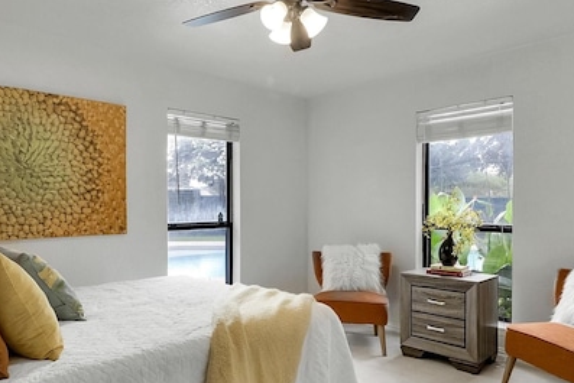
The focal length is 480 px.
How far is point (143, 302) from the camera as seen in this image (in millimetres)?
2526

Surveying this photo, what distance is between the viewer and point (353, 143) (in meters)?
4.86

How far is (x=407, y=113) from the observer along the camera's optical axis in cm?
449

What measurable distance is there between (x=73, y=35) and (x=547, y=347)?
364 centimetres

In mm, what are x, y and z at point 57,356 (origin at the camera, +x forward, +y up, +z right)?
(1568, -572, -799)

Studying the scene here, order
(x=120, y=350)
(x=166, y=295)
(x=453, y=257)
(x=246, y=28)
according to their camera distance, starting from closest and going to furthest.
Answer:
(x=120, y=350), (x=166, y=295), (x=246, y=28), (x=453, y=257)

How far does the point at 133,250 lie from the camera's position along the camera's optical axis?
368 centimetres

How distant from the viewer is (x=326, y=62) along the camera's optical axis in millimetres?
4066

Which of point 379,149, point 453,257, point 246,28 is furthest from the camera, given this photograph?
point 379,149

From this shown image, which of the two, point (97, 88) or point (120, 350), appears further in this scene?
point (97, 88)

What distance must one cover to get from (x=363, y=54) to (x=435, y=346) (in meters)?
2.34

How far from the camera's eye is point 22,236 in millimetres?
3022

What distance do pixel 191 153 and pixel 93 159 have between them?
1.03 m

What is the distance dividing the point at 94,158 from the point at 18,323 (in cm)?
209

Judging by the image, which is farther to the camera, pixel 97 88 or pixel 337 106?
pixel 337 106

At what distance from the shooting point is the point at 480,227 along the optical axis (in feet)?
13.4

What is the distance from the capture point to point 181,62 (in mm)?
3966

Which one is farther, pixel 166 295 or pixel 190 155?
pixel 190 155

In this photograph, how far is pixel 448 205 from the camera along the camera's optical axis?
4032 millimetres

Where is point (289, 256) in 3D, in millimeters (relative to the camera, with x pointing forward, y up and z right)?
(5020, -697, 25)

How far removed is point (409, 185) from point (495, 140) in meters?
0.78

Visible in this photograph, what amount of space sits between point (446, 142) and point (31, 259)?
11.5 feet

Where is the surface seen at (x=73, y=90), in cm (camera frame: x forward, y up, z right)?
(339, 72, -154)
